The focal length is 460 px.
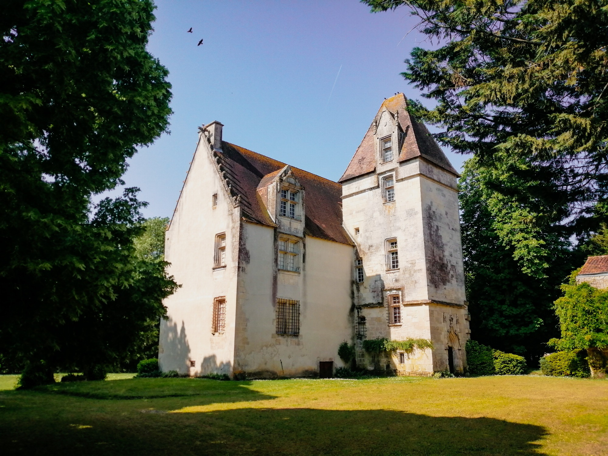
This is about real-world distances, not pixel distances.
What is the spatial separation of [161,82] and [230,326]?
1361cm

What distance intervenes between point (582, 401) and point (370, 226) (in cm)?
1570

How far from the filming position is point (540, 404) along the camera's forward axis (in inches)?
485

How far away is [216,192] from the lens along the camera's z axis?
2373cm

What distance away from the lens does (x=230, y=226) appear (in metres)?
22.3

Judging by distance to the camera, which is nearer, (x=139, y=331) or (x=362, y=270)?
(x=139, y=331)

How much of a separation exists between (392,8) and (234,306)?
14466 millimetres

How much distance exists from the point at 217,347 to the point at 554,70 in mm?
17556

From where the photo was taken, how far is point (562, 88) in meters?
9.81

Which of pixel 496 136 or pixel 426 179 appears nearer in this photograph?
pixel 496 136

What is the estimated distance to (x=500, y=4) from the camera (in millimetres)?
9523

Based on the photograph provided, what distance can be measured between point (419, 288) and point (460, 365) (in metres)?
4.99

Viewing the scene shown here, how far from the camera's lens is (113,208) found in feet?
29.0

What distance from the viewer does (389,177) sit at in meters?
27.3

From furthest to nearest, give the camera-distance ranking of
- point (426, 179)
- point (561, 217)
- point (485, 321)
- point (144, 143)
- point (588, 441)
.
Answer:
point (485, 321)
point (426, 179)
point (561, 217)
point (144, 143)
point (588, 441)

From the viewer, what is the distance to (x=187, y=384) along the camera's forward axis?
59.8 ft

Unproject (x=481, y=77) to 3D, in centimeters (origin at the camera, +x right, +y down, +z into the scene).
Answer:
(408, -345, 1052)

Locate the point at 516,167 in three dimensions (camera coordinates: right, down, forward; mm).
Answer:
(5467, -1564, 11812)

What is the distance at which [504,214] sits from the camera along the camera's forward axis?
1218 inches

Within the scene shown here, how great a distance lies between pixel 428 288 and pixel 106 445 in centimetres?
1914

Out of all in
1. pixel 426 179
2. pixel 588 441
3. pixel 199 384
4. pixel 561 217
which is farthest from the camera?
pixel 426 179

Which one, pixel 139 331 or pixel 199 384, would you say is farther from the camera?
pixel 199 384

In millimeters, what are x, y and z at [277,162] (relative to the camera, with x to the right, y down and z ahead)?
(-1673, -4188, 29156)
